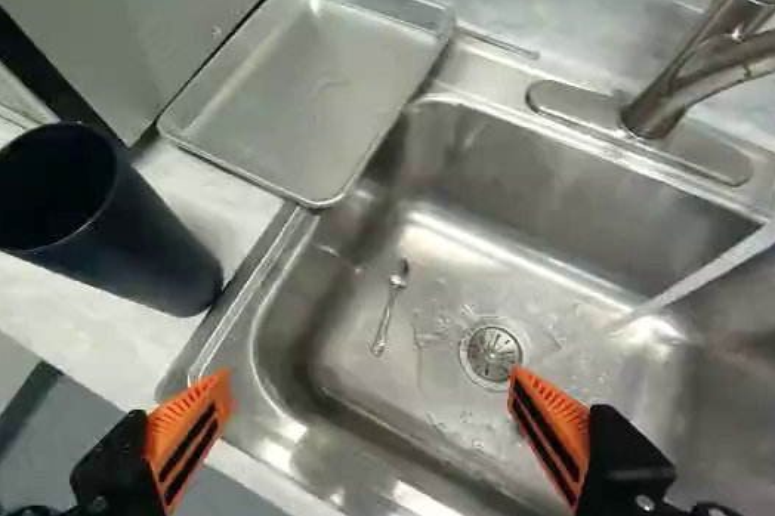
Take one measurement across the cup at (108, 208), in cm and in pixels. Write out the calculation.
Real size ≈ 8.4 cm
Endpoints: (80, 282), (128, 157)
Size in pixels = √((128 − 80)² + (282 − 157)²) = 134 px
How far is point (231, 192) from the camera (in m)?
0.38
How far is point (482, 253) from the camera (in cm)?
57.1
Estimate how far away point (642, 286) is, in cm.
50.7
